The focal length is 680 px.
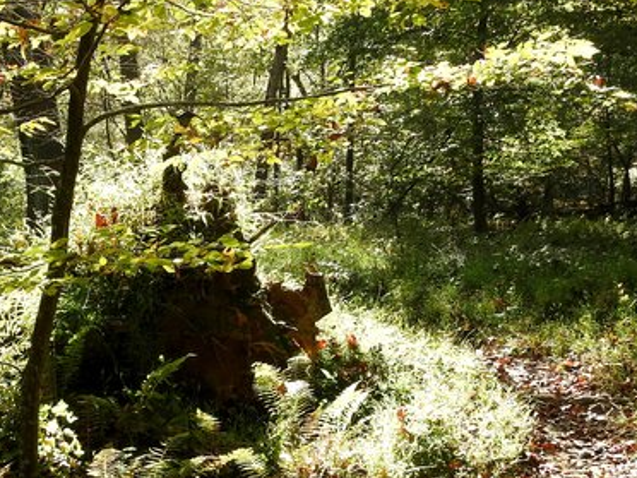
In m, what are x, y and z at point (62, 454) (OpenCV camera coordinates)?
(-2.02, 1.71, 5.02)

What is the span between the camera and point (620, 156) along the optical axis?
2525 cm

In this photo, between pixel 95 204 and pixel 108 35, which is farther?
pixel 95 204

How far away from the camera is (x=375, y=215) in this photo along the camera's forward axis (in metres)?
20.9

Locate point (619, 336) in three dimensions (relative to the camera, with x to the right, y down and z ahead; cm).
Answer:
(380, 130, 949)

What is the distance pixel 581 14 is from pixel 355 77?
12.7 meters

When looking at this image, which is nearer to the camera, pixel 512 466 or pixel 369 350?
pixel 512 466

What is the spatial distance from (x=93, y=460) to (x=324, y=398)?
3024mm

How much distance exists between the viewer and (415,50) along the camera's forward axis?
54.6 ft

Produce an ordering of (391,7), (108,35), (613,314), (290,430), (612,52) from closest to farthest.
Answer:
1. (108,35)
2. (391,7)
3. (290,430)
4. (613,314)
5. (612,52)

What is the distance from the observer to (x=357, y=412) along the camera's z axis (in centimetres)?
730

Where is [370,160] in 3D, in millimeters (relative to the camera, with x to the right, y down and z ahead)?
(1427, -2271, 20993)

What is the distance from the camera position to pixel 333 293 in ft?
37.5

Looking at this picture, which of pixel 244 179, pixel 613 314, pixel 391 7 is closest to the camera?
pixel 391 7

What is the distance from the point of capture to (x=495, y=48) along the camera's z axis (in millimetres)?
4549

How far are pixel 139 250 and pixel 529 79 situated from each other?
9.64ft

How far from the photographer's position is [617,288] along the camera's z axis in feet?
36.9

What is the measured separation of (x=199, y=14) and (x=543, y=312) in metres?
8.43

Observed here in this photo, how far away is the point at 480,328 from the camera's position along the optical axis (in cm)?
1075

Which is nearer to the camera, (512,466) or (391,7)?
(391,7)

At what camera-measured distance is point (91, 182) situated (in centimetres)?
778

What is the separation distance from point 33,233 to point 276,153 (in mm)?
3798

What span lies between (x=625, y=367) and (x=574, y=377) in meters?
0.56
